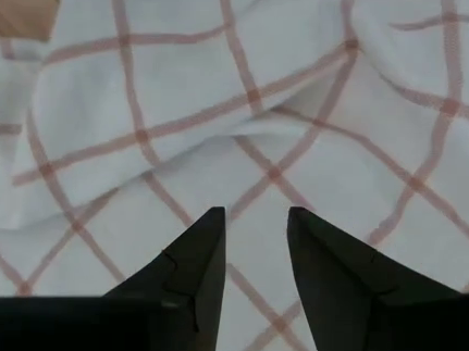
Prompt: Can you confirm the jaws are lined up with the towel at column 256, row 91 to within 0.042 m?
(A) No
(B) Yes
Response: (B) Yes

Prompt: gripper pushed 0.24 m where it points... still short of the towel at column 256, row 91?
(A) No
(B) Yes
Response: (A) No

